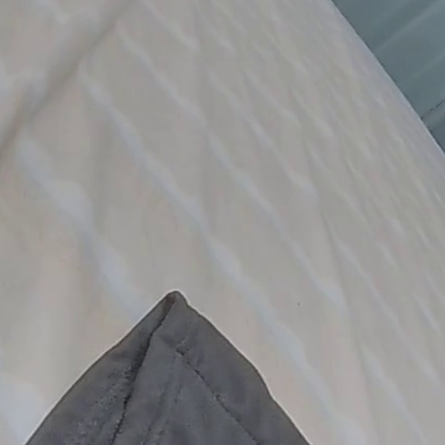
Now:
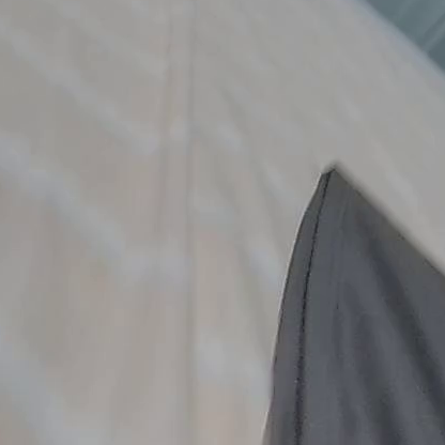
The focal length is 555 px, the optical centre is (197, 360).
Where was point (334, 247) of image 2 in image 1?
[166, 403]
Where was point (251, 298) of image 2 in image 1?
out of view
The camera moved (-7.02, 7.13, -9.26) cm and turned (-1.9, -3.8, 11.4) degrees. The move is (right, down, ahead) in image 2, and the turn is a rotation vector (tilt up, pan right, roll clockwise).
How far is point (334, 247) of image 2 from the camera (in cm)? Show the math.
In image 1: (166, 403)
Lens distortion: small
Without the rotation = (166, 403) rotated by (1.9, 3.8, -11.4) degrees = (210, 386)
Parallax in y = 386 - 247 = 139 px
Pixels from centre = 386 - 360 = 26 px
Depth = (focal length · move down - pixels from centre · move ahead) / parallax = (555 · 7.13 - 26 · (-9.26)) / 139 = (3957.15 - (-240.76)) / 139 = 4197.91 / 139 = 30.2 cm
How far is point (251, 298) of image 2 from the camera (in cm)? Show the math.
In image 1: out of view, so can't triangulate
Depth by eye ≈ 24.1 cm
